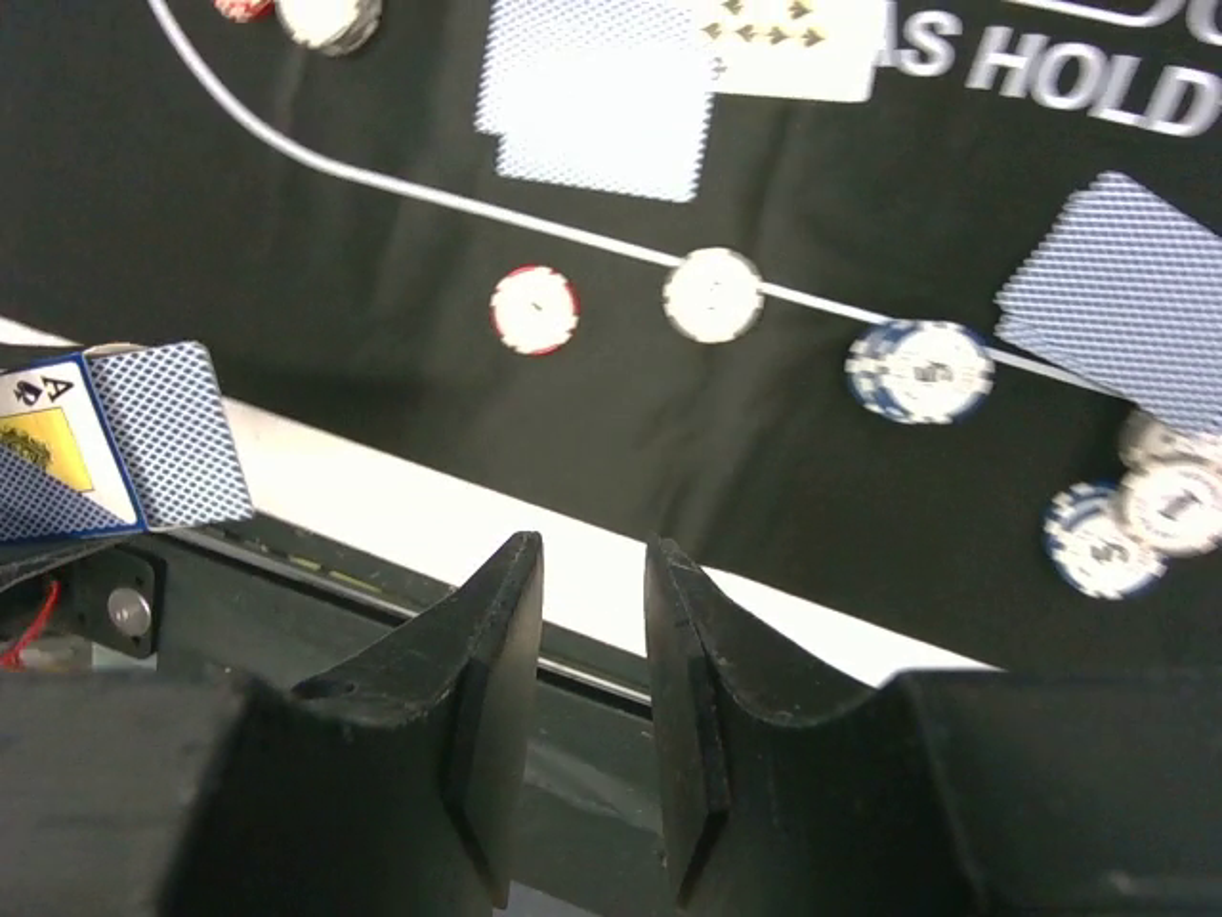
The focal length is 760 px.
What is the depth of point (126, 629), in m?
0.446
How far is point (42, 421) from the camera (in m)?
0.258
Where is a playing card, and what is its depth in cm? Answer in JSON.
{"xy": [783, 48], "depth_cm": 29.6}
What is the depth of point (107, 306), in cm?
40.4
